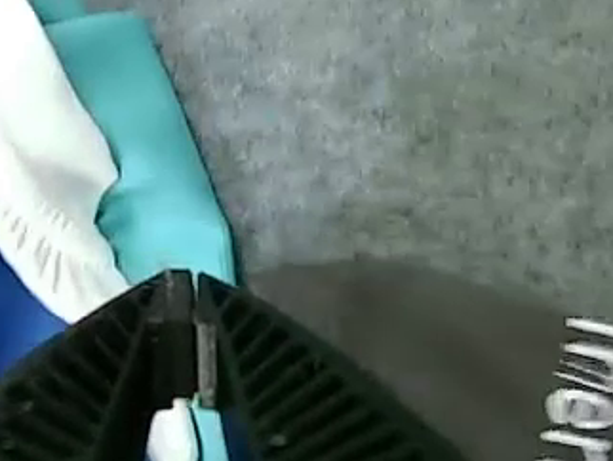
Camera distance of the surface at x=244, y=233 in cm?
Roughly 21.9 centimetres

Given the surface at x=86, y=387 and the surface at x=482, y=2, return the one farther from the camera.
The surface at x=482, y=2

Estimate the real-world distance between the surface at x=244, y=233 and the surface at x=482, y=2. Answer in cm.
Roughly 8.3 centimetres

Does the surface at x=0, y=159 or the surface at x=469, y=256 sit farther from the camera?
The surface at x=469, y=256

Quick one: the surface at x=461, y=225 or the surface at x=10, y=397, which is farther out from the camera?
The surface at x=461, y=225

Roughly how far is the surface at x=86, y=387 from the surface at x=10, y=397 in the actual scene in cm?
Roughly 0.9 centimetres

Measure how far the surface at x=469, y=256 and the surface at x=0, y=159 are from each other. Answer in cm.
Roughly 11.9 centimetres

